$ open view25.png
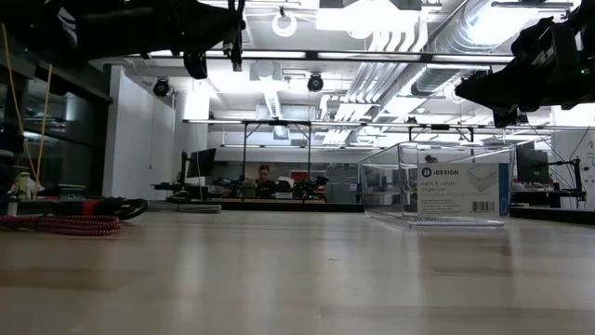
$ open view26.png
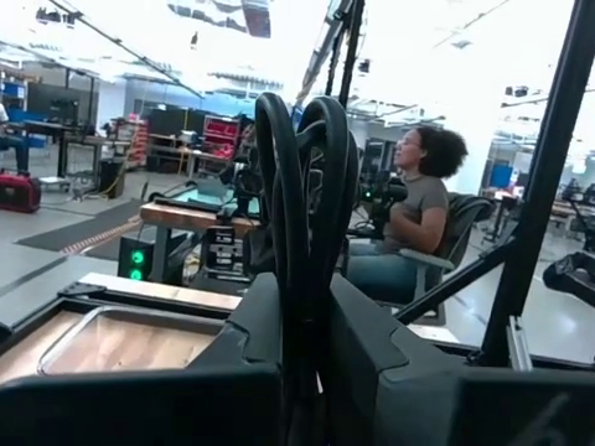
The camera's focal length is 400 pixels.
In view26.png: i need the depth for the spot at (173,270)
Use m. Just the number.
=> 2.03
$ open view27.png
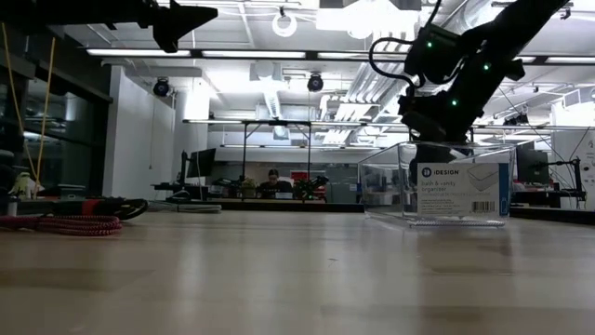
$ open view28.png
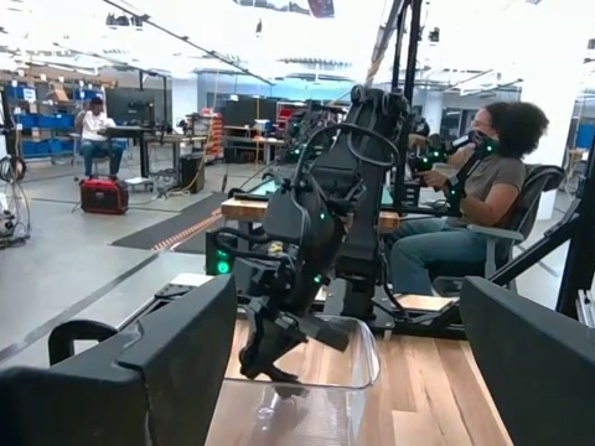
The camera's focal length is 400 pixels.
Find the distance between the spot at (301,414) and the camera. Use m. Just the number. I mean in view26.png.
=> 0.10
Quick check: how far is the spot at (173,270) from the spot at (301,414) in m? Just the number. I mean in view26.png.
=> 2.04
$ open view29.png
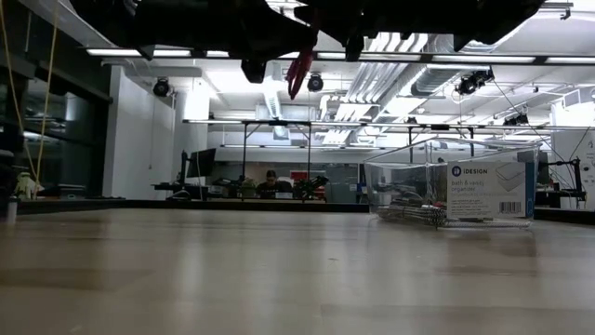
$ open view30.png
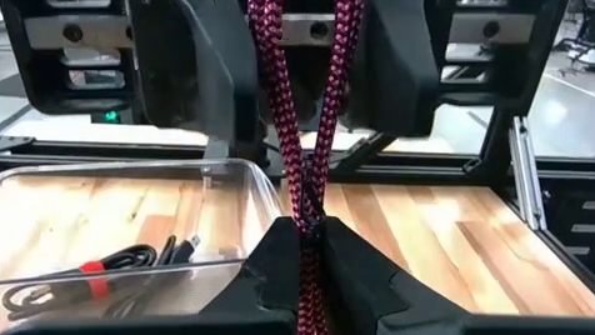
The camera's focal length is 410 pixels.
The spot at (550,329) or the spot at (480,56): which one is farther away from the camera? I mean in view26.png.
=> spot at (480,56)
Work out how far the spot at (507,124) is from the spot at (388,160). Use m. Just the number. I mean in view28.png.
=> 1.41
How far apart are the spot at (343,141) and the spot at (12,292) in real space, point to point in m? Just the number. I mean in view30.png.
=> 0.47
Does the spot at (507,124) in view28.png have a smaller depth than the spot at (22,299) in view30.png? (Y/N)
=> N.
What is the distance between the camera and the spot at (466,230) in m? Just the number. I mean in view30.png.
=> 0.51
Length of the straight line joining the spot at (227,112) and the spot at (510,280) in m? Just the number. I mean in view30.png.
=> 0.44
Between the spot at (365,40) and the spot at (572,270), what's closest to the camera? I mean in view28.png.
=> spot at (572,270)
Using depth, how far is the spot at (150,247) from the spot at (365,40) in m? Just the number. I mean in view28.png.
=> 3.72
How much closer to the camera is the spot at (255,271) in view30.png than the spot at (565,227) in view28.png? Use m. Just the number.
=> 0.55
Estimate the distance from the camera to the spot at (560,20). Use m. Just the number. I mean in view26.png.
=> 4.66
